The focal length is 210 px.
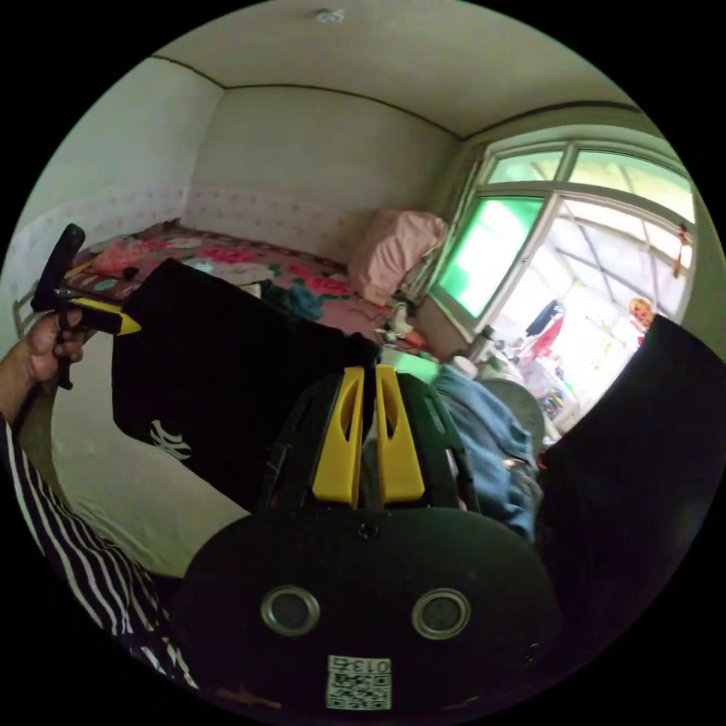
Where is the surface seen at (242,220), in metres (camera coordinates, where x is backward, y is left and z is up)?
(-2.181, 1.662, 2.019)

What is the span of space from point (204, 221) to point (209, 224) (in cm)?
9.9

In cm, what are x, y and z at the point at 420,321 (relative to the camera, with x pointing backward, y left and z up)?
(-193.0, -51.4, 46.0)

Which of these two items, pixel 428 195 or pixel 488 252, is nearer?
pixel 488 252

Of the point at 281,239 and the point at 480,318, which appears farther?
the point at 281,239

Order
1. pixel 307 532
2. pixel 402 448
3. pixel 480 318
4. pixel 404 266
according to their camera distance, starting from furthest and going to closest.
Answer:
pixel 404 266, pixel 480 318, pixel 402 448, pixel 307 532

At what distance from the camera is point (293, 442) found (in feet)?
0.244

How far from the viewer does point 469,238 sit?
5.690 feet

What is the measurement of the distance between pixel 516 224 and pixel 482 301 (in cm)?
69.5

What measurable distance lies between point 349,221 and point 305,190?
710 millimetres

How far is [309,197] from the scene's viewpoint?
2.124 metres

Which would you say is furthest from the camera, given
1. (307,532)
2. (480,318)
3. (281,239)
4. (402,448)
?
(281,239)

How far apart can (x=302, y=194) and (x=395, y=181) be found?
1176mm

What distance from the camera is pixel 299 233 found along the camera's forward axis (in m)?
2.411

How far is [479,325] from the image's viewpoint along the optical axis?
1.367 m

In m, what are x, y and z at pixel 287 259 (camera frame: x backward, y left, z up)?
(-2.096, 0.861, 1.222)

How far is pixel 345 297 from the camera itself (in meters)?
1.793

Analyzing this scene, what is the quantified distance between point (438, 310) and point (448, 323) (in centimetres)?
23.5

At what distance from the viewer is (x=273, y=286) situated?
132.6cm

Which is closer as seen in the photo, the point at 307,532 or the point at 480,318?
the point at 307,532

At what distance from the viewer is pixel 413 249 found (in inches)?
69.00

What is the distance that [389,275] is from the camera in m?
1.882

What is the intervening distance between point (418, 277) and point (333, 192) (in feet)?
5.389
